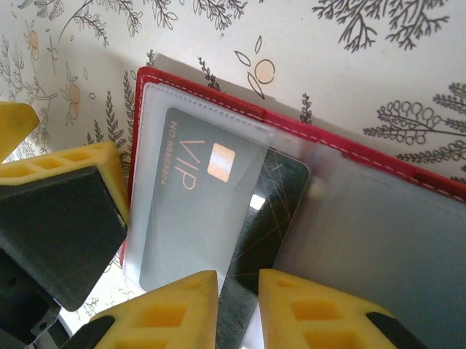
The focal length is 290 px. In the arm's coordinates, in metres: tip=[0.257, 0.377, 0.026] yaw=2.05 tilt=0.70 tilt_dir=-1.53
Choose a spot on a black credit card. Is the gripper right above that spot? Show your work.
Black credit card: pixel (211, 203)
Going straight down, the gripper lands at: (245, 277)
Gap right in the image: about -0.012 m
Gap up in the image: about 0.024 m
Image right, in the arm's axes = (cos(yaw), sin(yaw)) = (cos(2.05), sin(2.05)) = (-0.461, 0.887)
Image up, in the arm's axes = (-sin(yaw), cos(yaw)) = (-0.887, -0.461)
Move = gap right * image right + gap up * image up = -0.012 * (-0.461, 0.887) + 0.024 * (-0.887, -0.461) = (-0.016, -0.022) m
Target = tip + move = (0.257, 0.377) + (-0.016, -0.022) = (0.241, 0.355) m
Length of the move = sqrt((-0.016)^2 + (-0.022)^2) = 0.027 m
Lined up (within 0.02 m)? 0.027 >= 0.02, so no
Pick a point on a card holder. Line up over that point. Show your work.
Card holder: pixel (305, 127)
Going straight down, the gripper lands at: (245, 277)
Gap right in the image: about 0.020 m
Gap up in the image: about 0.049 m
Image right, in the arm's axes = (cos(yaw), sin(yaw)) = (cos(2.05), sin(2.05)) = (-0.461, 0.887)
Image up, in the arm's axes = (-sin(yaw), cos(yaw)) = (-0.887, -0.461)
Move = gap right * image right + gap up * image up = 0.020 * (-0.461, 0.887) + 0.049 * (-0.887, -0.461) = (-0.053, -0.005) m
Target = tip + move = (0.257, 0.377) + (-0.053, -0.005) = (0.204, 0.372) m
Length of the move = sqrt((-0.053)^2 + (-0.005)^2) = 0.053 m
Already lined up (within 0.02 m)? 0.053 >= 0.02, so no
